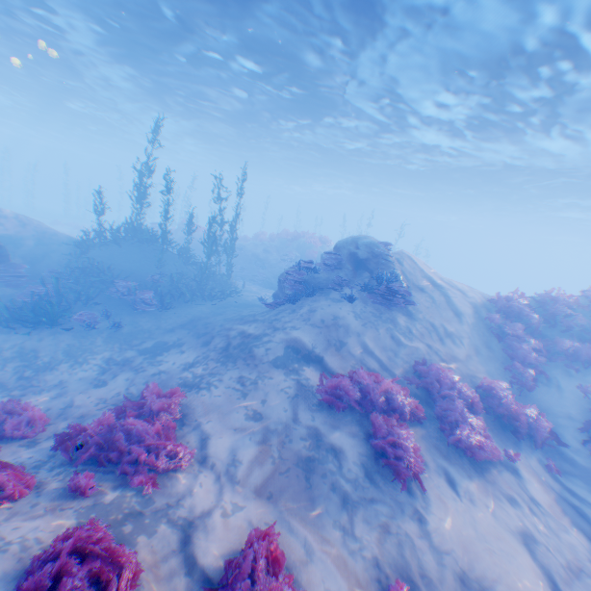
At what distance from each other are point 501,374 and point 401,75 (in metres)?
14.3

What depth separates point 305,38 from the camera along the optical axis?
13.4 meters

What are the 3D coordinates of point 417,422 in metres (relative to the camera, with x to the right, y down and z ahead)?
(3.08, 3.19, 7.76)

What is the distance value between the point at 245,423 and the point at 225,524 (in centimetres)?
230

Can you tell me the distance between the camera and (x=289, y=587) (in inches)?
154

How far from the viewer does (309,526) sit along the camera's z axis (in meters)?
5.21

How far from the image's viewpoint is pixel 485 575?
5112 mm

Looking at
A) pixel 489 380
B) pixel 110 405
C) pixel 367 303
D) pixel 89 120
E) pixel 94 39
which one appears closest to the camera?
pixel 110 405

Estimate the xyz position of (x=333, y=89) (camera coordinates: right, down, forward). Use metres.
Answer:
(2.21, -11.90, 17.68)

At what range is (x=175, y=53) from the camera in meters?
17.1

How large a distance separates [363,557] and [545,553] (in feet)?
13.2

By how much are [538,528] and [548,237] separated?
7421cm

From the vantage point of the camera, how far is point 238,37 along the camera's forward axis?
1437 centimetres

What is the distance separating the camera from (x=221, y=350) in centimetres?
1036

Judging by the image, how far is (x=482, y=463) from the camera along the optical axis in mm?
7222

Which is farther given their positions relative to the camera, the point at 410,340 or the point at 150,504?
the point at 410,340

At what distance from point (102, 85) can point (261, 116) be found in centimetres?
1277

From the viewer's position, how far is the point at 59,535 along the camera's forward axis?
3358 millimetres

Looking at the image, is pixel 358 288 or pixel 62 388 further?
pixel 358 288

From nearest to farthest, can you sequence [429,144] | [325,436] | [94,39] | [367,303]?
[325,436] → [367,303] → [94,39] → [429,144]

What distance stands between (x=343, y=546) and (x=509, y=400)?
21.2 ft

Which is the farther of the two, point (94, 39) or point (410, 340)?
point (94, 39)

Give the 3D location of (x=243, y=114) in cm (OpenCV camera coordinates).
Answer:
(-421, -1462, 2473)
